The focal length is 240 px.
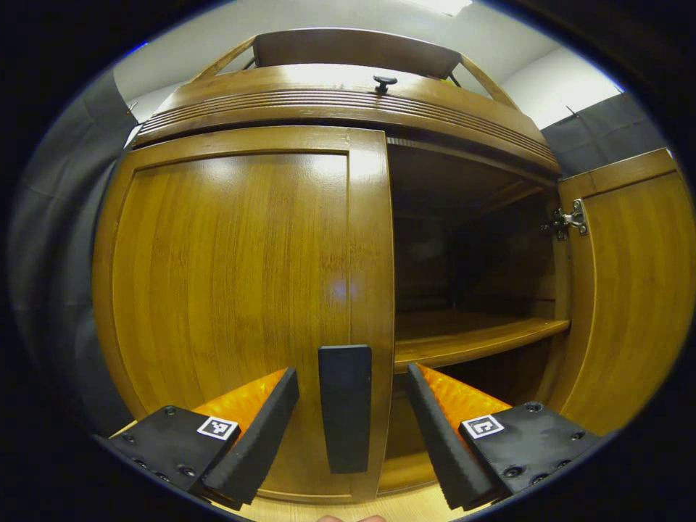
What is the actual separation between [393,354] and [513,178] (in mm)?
275

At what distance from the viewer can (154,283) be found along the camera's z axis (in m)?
0.13

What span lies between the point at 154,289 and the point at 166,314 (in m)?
0.02

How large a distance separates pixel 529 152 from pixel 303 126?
0.28m

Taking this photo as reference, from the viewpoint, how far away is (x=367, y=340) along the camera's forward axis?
147 mm

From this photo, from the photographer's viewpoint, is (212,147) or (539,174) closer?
(212,147)

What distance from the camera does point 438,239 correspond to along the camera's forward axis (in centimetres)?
56.0

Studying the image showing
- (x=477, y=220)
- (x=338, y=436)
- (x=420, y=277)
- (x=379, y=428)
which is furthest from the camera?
(x=420, y=277)

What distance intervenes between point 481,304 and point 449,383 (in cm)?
40.2

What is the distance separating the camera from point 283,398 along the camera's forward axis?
0.349 feet

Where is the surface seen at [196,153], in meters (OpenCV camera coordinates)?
(-0.127, -0.103, 0.144)

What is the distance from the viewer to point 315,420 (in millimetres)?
134

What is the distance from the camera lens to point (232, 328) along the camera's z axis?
0.447ft

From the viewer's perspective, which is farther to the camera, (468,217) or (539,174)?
(468,217)

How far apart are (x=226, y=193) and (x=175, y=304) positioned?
0.10 metres

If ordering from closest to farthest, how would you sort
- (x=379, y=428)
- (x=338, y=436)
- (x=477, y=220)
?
(x=338, y=436) → (x=379, y=428) → (x=477, y=220)

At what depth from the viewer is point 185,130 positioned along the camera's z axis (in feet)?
0.47

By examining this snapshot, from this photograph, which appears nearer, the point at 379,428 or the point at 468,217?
the point at 379,428

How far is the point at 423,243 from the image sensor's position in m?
0.56

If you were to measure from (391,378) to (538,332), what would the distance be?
7.93 inches

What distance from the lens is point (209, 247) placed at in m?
0.14

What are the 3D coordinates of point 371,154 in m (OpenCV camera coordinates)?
(0.018, -0.096, 0.166)

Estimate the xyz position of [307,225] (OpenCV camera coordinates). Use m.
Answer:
(-0.027, -0.027, 0.152)
